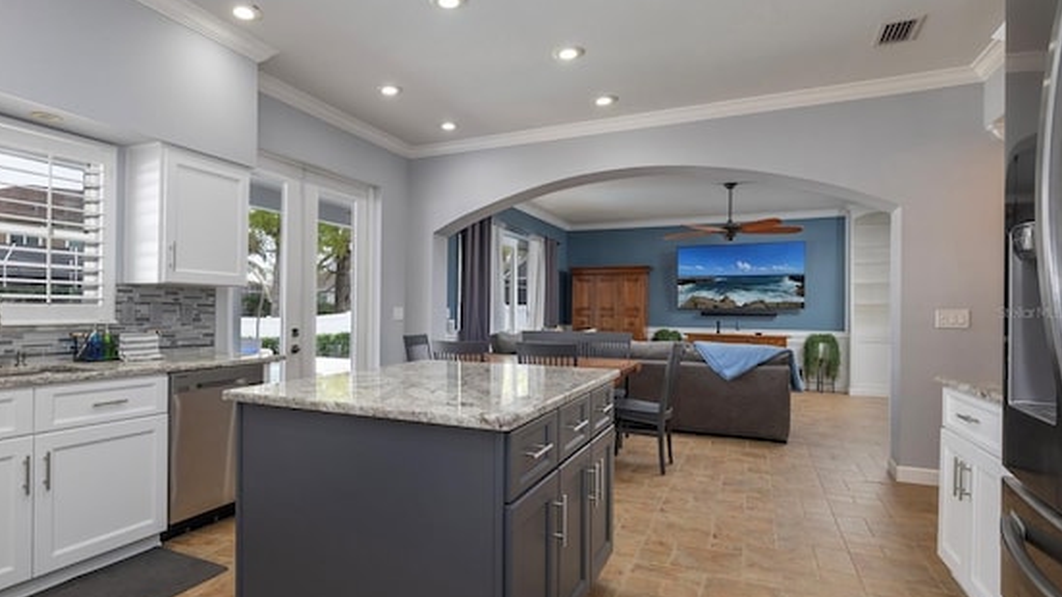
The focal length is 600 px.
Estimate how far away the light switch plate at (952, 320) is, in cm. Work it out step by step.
Opposite edges: (933, 319), (970, 319)
True size ≈ 24.5 cm
Apparent size = 970 - 933 = 37 px
Depth = focal length · true size / apparent size = 600 · 24.5 / 37 = 397.3 cm
